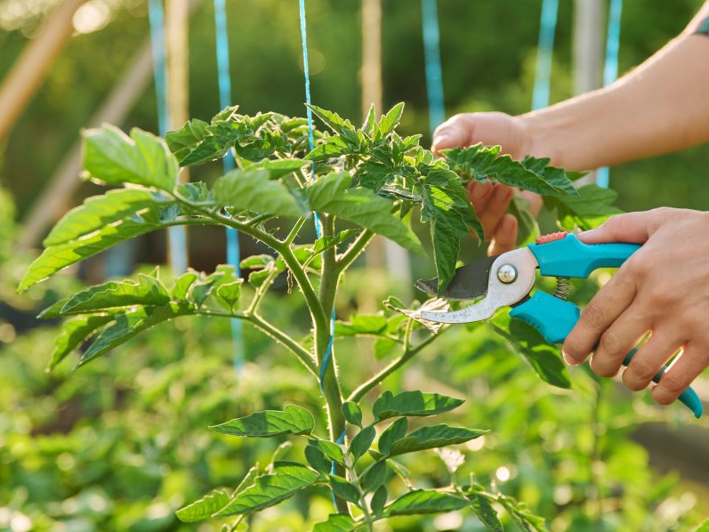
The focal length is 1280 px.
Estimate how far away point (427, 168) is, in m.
0.82
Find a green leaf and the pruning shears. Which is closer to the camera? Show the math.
Green leaf: pixel (91, 245), depth ~ 78.2 cm
Pruning shears: pixel (520, 284), depth ~ 88.6 cm
Compare the depths: 78.2 < 88.6
Closer to the camera: green leaf
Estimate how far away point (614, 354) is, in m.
0.88
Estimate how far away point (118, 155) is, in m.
0.69
